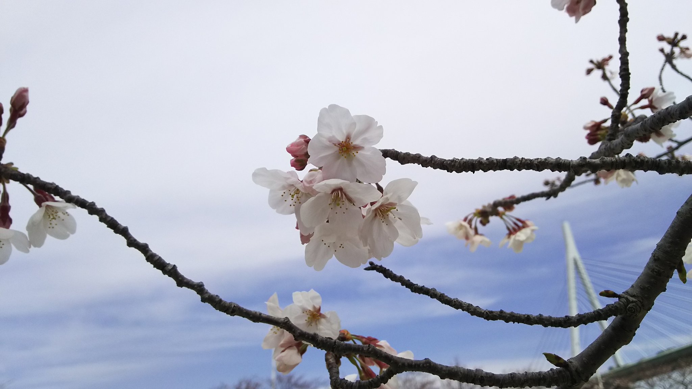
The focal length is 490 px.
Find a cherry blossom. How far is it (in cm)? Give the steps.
Position in the image: (338, 203)
Endpoints: (300, 214), (379, 191)
Span in the image = sqrt((379 - 300)^2 + (214 - 191)^2) = 82 px
Actual span: about 3.8 cm
Depth = focal length * actual span / span in the image = 490 * 3.8 / 82 = 22.7 cm
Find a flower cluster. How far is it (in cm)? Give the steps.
Position in the image: (342, 193)
Endpoints: (304, 135), (381, 258)
Span in the image = sqrt((381 - 304)^2 + (258 - 135)^2) = 145 px
Actual span: about 7.0 cm
Depth = focal length * actual span / span in the image = 490 * 7.0 / 145 = 23.7 cm
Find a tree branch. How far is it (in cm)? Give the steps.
Position in the image: (503, 313)
Endpoints: (366, 268), (623, 311)
Span in the image = sqrt((623 - 366)^2 + (311 - 268)^2) = 261 px
Actual span: about 12.3 cm
Depth = focal length * actual span / span in the image = 490 * 12.3 / 261 = 23.1 cm
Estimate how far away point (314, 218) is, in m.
0.232
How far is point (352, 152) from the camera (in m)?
0.234
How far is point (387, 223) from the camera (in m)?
0.246
